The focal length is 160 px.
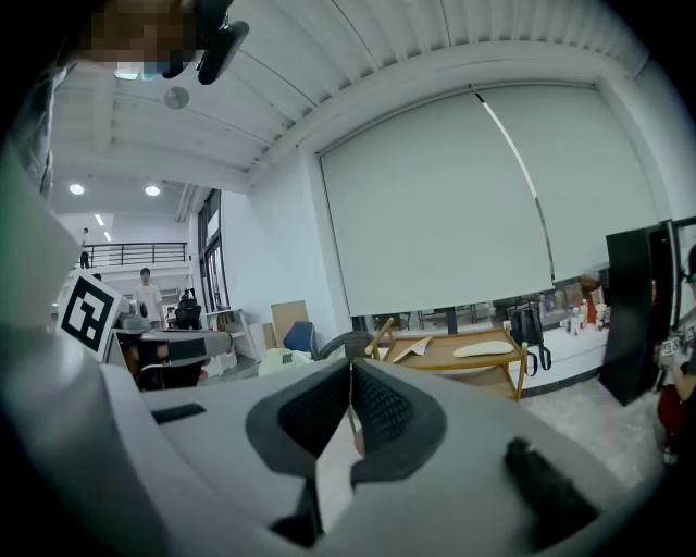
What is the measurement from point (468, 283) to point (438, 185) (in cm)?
79.6

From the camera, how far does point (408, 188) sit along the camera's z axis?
1.234 m

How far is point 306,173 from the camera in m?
1.475

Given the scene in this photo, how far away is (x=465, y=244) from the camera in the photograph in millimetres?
1070

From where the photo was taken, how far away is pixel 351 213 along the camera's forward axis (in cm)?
150.3

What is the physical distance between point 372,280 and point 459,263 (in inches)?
28.47

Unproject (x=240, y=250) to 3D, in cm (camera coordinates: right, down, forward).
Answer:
(-169.8, -43.2, 224.8)

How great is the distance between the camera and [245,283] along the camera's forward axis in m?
2.234

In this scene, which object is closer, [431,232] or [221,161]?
[431,232]

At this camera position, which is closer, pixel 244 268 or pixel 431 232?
pixel 431 232

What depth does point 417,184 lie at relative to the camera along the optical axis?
1196 millimetres

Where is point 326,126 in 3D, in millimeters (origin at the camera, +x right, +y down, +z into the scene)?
(-250, -1557, 1325)

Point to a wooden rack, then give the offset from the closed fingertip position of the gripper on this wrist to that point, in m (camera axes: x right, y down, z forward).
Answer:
(434, 366), offset (0.375, 0.334, 0.530)

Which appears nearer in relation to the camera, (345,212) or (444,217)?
(444,217)

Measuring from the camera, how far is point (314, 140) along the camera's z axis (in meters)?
1.482

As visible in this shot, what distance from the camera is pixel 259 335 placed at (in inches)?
76.90

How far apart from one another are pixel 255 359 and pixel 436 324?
2236 mm

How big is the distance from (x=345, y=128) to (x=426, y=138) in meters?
0.844
